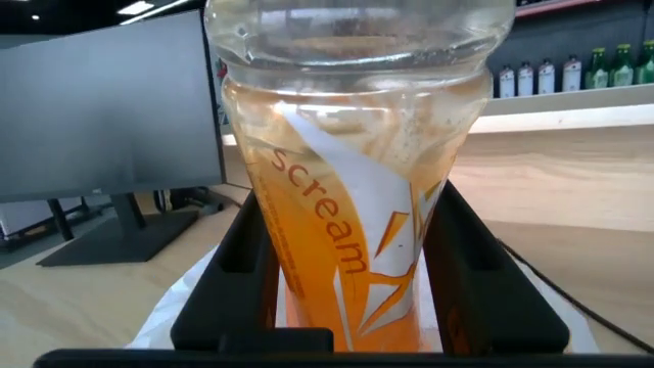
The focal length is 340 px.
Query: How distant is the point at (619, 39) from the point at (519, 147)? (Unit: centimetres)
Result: 168.3 centimetres
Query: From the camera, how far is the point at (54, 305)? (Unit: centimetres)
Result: 46.4 centimetres
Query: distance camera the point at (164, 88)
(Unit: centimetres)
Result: 52.1 centimetres
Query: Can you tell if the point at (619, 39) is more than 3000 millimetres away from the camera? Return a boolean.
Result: false
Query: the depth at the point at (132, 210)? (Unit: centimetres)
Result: 63.6 centimetres
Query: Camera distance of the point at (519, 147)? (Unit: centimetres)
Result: 42.6 centimetres
